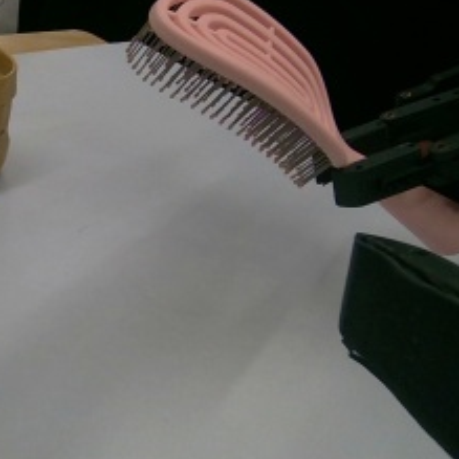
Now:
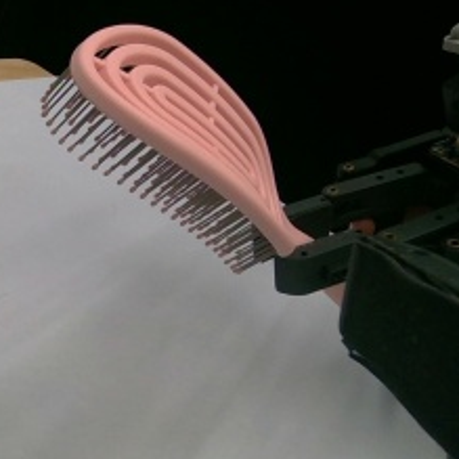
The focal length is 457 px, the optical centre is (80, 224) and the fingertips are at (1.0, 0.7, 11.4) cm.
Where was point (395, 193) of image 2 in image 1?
[451, 112]
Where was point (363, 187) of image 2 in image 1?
[420, 109]
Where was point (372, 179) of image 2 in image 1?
[429, 101]
